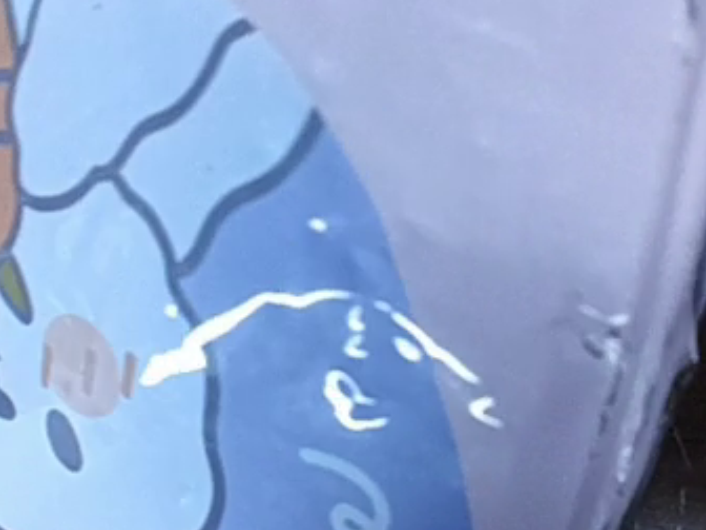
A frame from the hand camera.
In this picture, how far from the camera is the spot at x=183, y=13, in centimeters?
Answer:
7.0 cm.
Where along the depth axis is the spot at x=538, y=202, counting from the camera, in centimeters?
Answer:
5.7 cm.
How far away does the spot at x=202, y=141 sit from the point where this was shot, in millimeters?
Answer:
72 mm.
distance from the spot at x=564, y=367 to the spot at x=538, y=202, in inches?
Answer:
0.6 in.
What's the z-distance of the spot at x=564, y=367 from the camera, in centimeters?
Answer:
5.9 cm.
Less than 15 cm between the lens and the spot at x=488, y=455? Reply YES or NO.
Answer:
YES.
